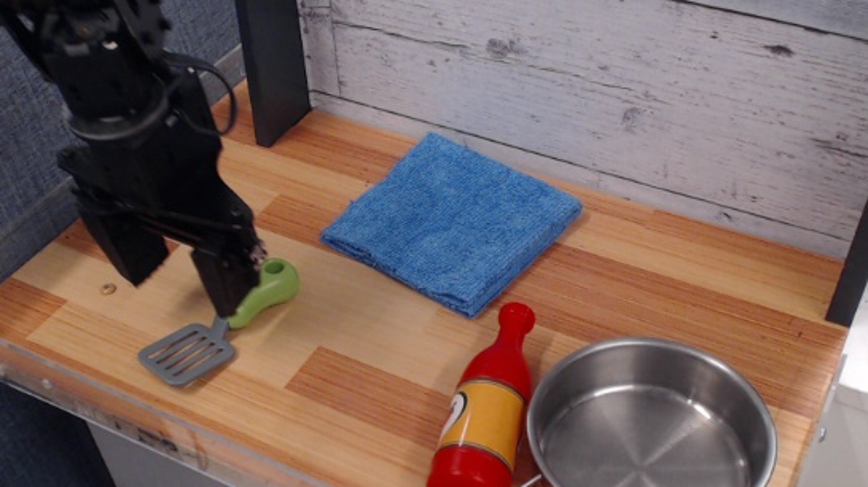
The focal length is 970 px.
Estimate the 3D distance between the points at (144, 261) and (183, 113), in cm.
9.9
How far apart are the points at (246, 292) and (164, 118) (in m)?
0.095
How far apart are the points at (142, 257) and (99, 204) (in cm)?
4.0
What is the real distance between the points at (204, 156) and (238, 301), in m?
0.070
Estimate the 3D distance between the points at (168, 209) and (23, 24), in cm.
9.0
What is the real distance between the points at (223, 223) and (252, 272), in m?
0.056
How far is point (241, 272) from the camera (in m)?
0.444
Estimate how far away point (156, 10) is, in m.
0.377
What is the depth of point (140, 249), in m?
0.464
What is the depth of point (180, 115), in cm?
39.6
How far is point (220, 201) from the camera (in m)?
0.405
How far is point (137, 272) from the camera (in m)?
0.467
